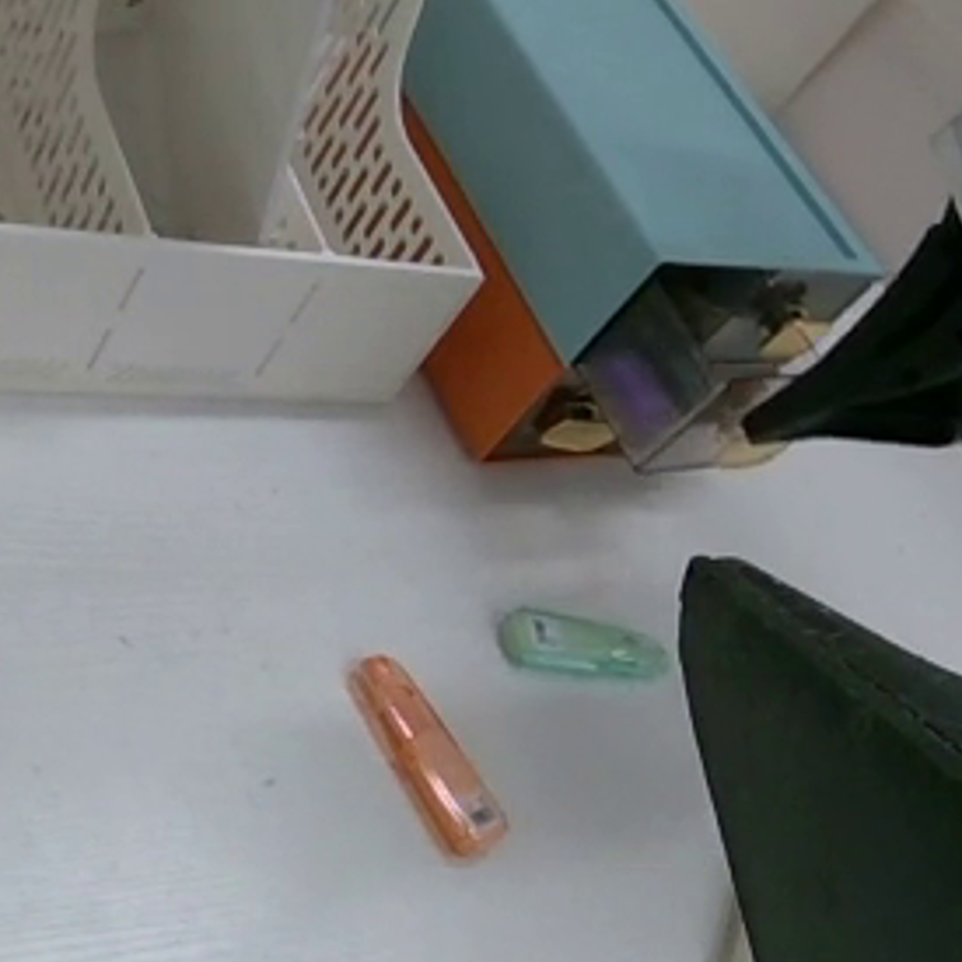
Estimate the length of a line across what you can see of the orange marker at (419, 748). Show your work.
True span: about 8.6 cm
Edges: (364, 660), (486, 852)
Span in the image = sqrt((486 - 364)^2 + (852 - 660)^2) = 227 px
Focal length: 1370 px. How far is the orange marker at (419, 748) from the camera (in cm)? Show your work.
Distance = focal length * true span / span in the image = 1370 * 8.6 / 227 = 51.9 cm
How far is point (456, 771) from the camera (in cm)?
51.9
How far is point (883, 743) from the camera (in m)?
0.097
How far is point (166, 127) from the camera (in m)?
0.592
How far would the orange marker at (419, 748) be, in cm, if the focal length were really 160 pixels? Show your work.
Distance = focal length * true span / span in the image = 160 * 8.6 / 227 = 6.1 cm
